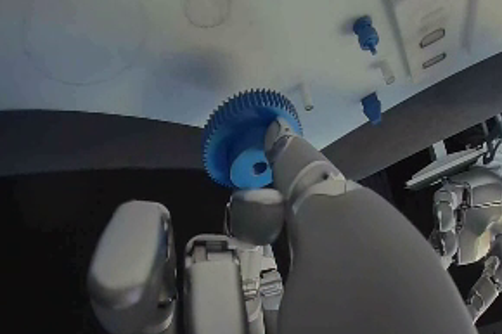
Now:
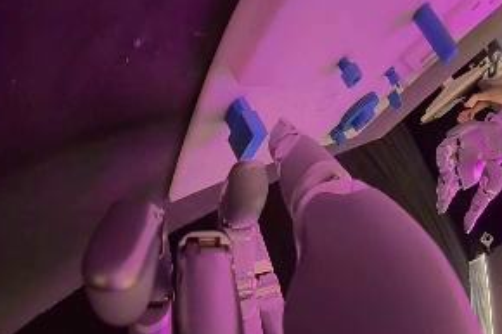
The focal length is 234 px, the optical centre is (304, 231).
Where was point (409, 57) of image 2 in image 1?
[400, 5]
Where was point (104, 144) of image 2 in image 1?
moved
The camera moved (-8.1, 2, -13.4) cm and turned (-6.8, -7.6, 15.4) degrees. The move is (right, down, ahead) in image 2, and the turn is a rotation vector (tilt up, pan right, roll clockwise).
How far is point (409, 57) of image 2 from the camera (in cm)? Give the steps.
Match in image 1: (400, 5)
Lens distortion: too large to triangulate
Estimated depth ≈ 22.6 cm
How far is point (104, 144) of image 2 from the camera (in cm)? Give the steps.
Match in image 1: it moved, so can't triangulate
Estimated depth ≈ 8.8 cm
